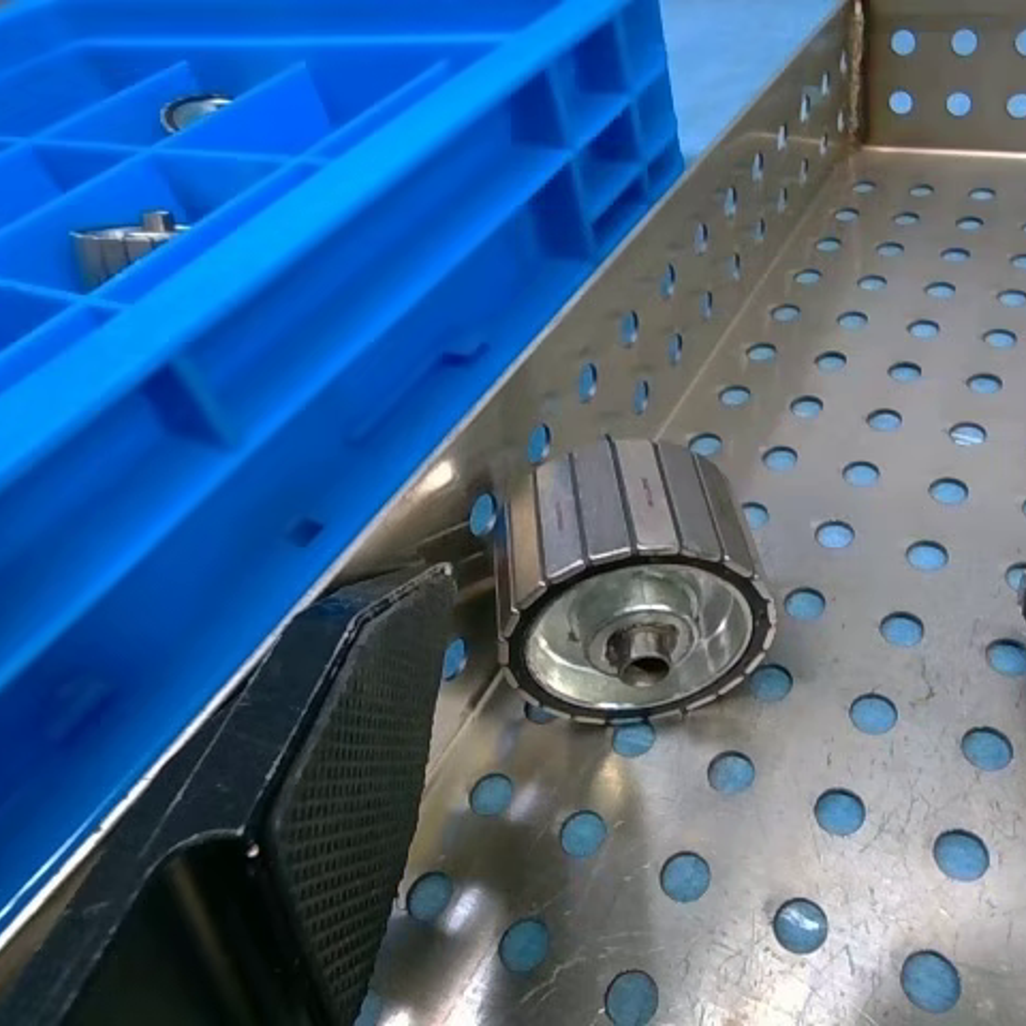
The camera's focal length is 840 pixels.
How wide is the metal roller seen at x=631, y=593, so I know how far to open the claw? Close to 33 millimetres.
